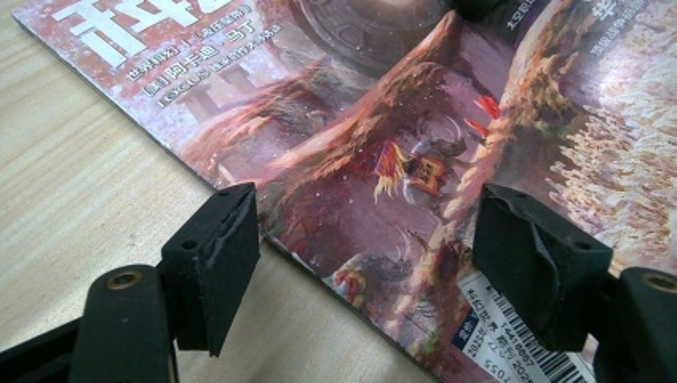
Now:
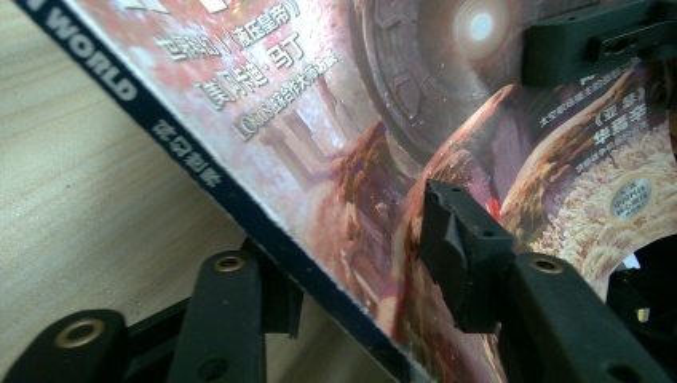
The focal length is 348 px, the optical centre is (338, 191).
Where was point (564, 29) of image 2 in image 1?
out of view
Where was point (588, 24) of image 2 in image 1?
out of view
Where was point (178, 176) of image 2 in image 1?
hidden
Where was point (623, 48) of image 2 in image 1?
out of view
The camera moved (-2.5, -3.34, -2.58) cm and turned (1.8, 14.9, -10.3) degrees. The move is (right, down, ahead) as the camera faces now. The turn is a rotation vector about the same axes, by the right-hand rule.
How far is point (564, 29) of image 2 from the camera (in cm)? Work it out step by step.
Same point in image 1: out of view, so can't triangulate
Estimated depth ≈ 11.8 cm
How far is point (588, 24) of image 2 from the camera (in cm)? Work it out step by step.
Same point in image 1: out of view, so can't triangulate
Estimated depth ≈ 11.9 cm
